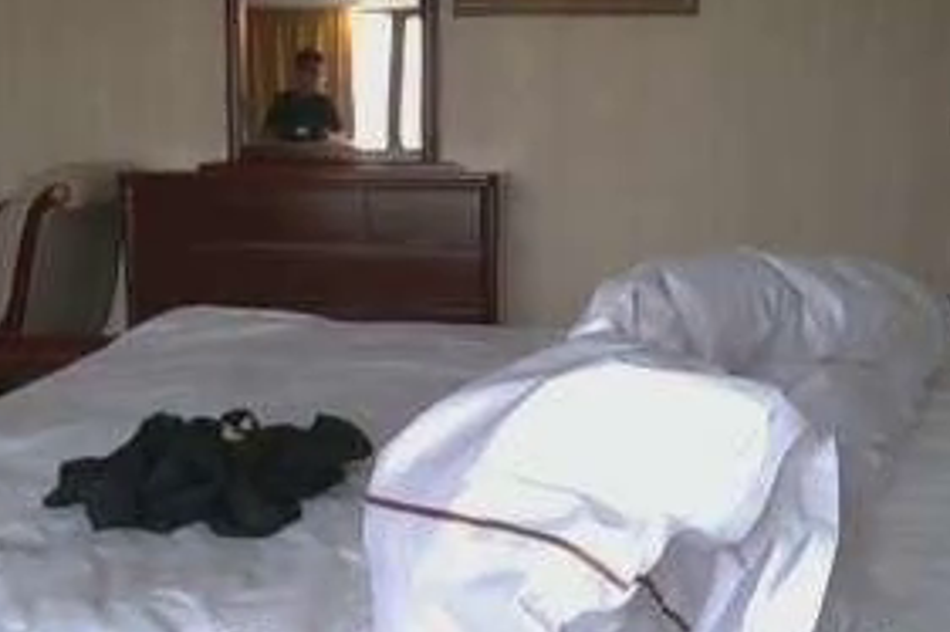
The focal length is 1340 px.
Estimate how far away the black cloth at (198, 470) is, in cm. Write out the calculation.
Real span ≈ 27.1 cm
Endpoints: (61, 463), (341, 479)
Span in pixels = √((341 − 61)² + (479 − 463)²) = 280 px
Depth = focal length × real span / span in pixels = 1340 × 27.1 / 280 = 129.7 cm
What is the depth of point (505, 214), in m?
4.45
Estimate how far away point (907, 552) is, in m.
1.29
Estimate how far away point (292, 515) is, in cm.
122.1
